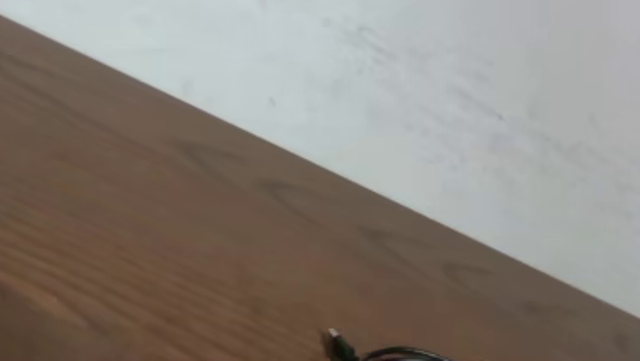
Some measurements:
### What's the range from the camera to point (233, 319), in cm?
about 35 centimeters

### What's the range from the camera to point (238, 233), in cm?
about 44 centimeters

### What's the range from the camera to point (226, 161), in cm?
about 53 centimeters

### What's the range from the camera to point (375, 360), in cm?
about 38 centimeters

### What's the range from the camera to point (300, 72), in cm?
about 58 centimeters

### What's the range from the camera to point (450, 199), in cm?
about 65 centimeters

